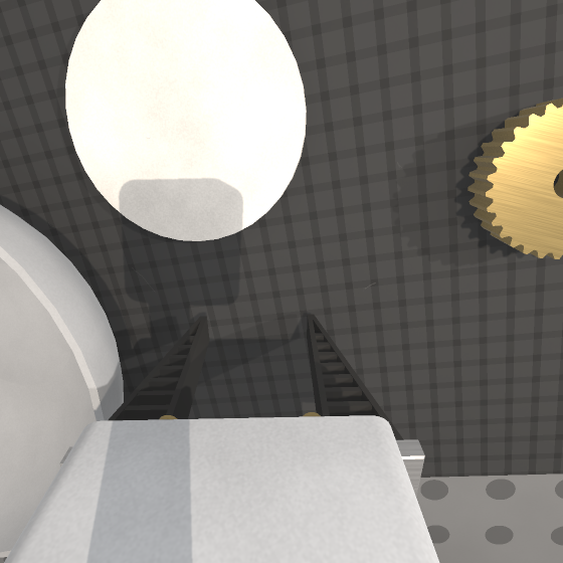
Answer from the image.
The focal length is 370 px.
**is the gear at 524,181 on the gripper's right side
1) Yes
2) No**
1) Yes

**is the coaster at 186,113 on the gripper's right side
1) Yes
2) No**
2) No

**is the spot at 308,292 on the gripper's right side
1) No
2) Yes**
2) Yes

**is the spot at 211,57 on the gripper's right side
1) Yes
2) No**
2) No

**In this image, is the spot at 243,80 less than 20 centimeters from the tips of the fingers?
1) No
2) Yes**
2) Yes

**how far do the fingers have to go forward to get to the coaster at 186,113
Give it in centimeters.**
1.6 centimeters.

